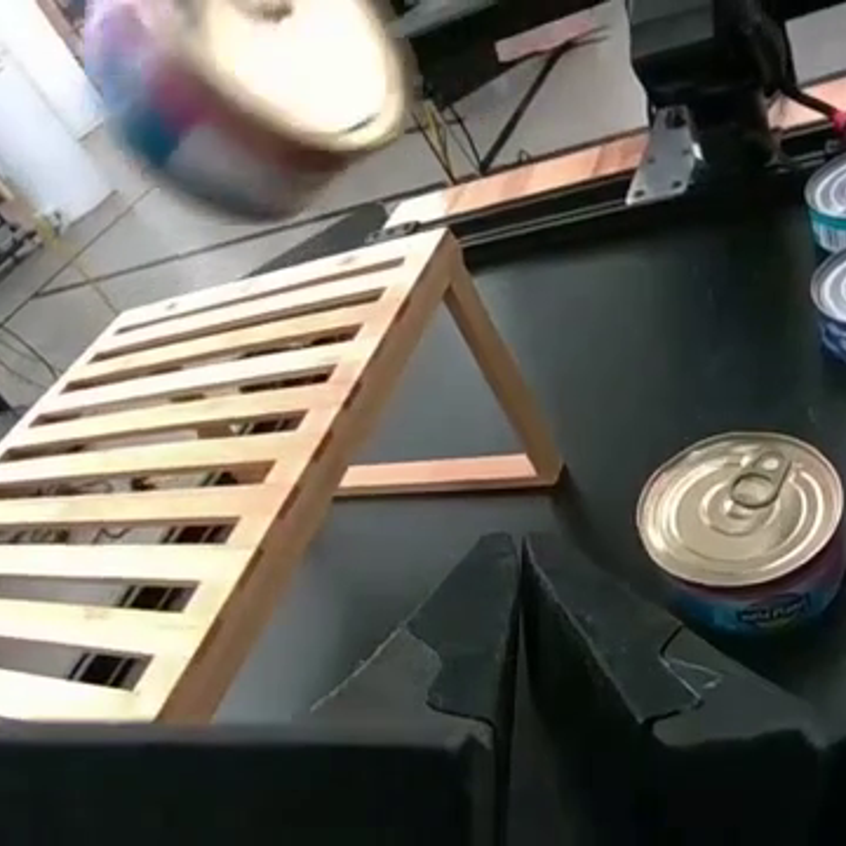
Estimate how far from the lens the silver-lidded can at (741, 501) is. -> 33.2cm.
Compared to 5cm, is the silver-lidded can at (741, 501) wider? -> Yes.
